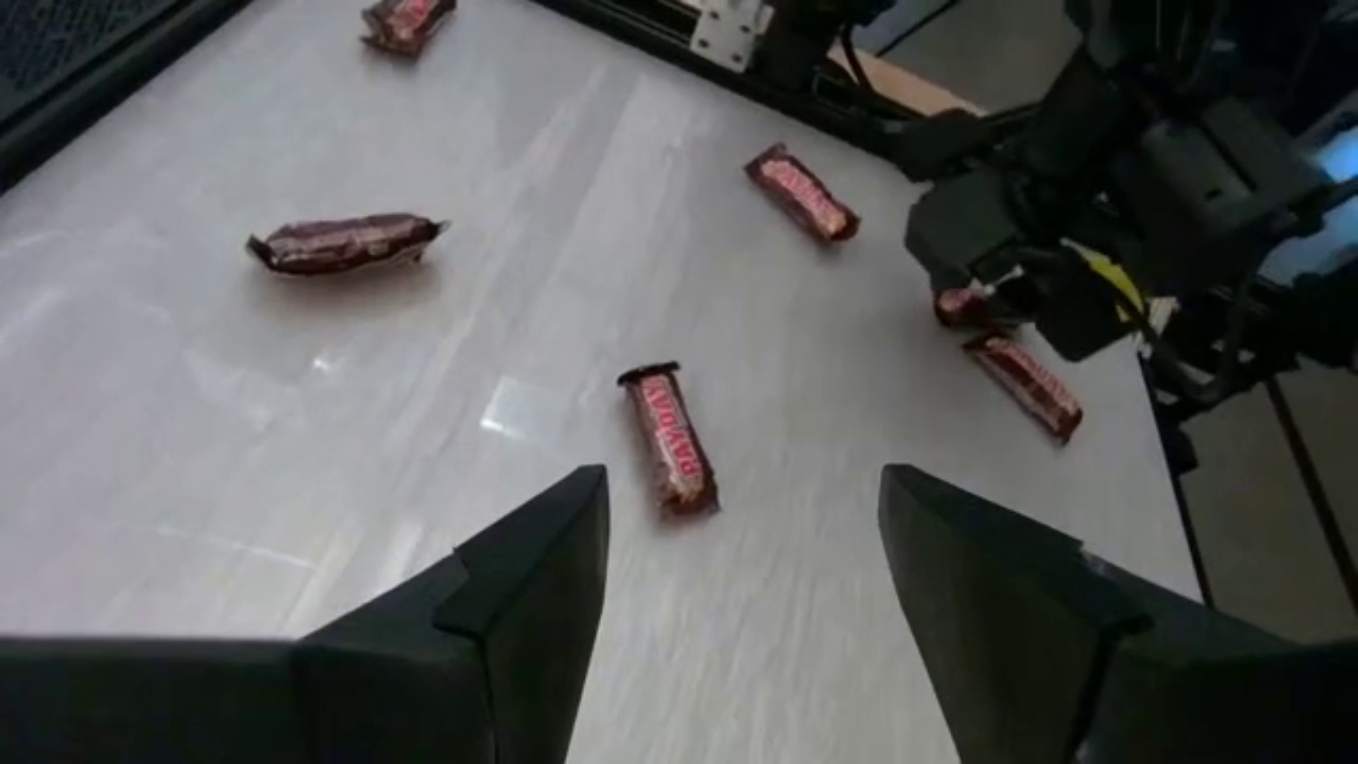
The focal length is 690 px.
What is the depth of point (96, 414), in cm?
29.0
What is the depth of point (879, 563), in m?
0.383
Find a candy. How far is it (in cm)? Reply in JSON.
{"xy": [669, 440], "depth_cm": 36.0}
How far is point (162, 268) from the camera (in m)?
0.334
